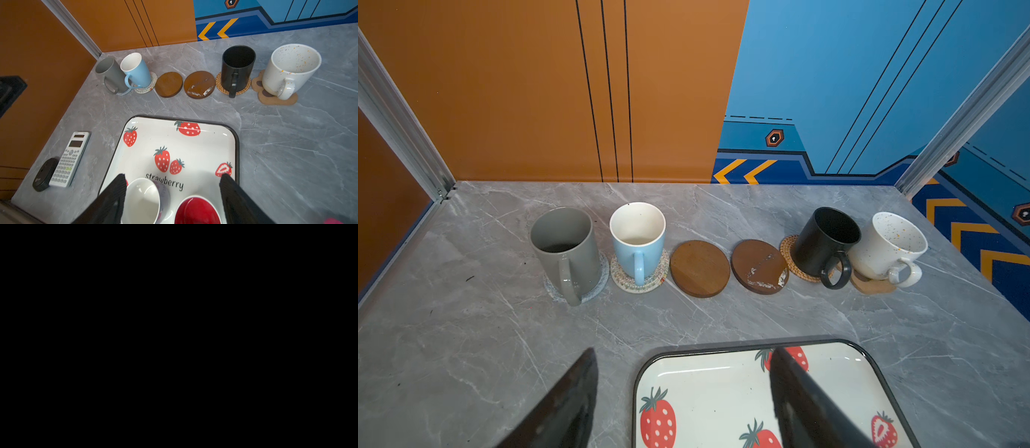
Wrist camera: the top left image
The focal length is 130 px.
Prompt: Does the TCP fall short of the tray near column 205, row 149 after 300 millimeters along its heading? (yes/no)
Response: no

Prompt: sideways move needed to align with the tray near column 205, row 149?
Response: right 86 millimeters

